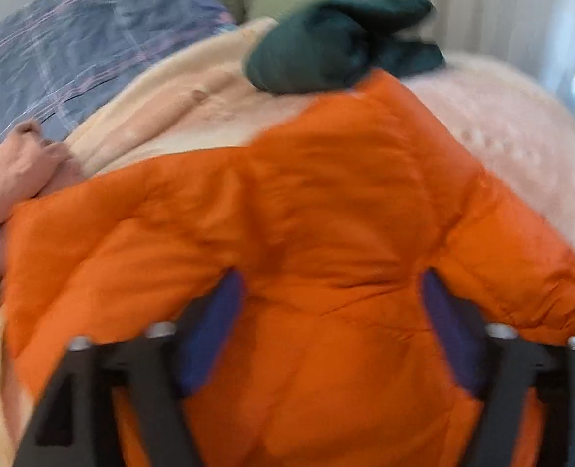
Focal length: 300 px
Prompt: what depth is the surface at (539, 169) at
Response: 201 mm.

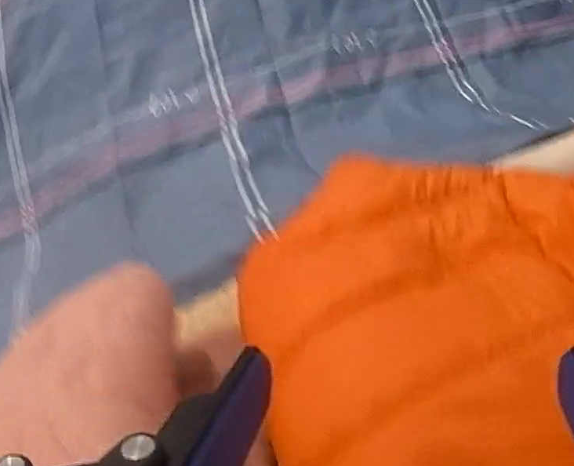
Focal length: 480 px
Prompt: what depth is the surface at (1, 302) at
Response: 541 mm.

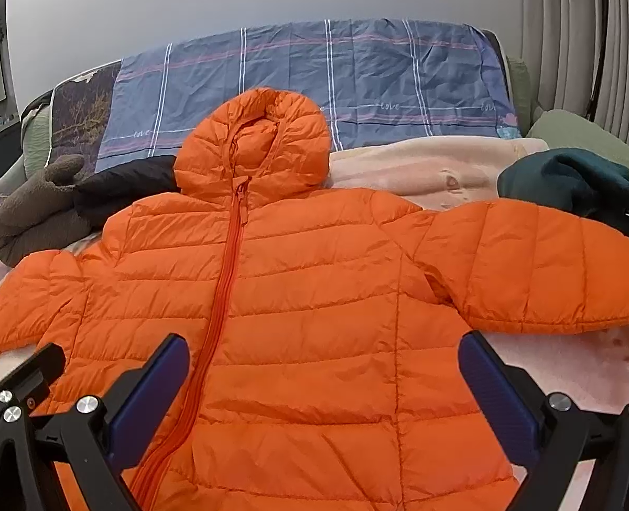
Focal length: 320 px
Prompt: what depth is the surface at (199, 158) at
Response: 426 mm.

